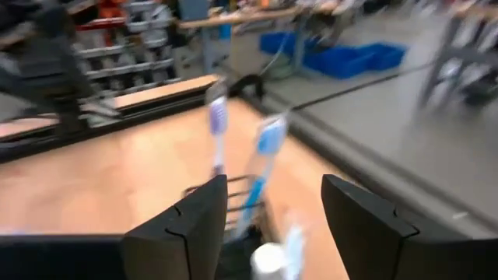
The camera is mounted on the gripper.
Report the depth value at the white cap.
In this image, the depth of the white cap is roughly 18.7 cm.
